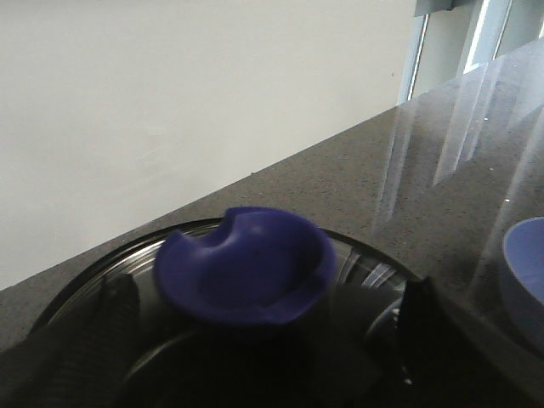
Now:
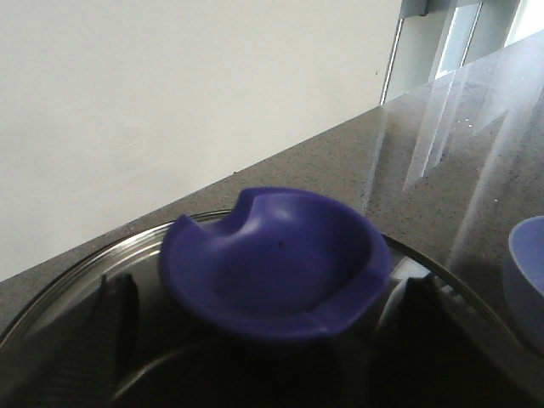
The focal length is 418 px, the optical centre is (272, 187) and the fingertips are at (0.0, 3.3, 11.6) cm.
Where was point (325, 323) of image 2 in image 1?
[272, 315]
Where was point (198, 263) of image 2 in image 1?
[185, 268]
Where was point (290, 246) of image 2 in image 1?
[264, 254]
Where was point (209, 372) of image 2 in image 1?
[208, 351]
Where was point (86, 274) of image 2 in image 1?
[108, 267]
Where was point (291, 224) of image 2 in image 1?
[265, 238]
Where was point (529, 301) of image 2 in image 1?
[517, 299]
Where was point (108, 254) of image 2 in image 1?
[128, 252]
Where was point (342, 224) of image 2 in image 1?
[304, 238]
